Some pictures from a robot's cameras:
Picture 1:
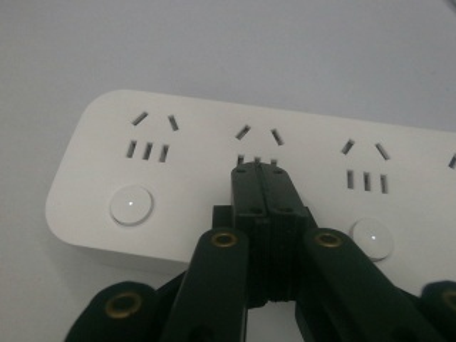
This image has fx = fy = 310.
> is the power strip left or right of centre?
Right
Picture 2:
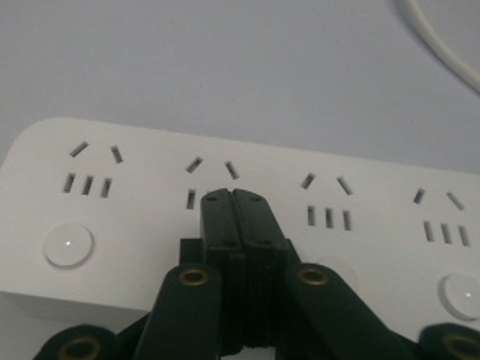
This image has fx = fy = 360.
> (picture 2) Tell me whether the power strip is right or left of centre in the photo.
Right
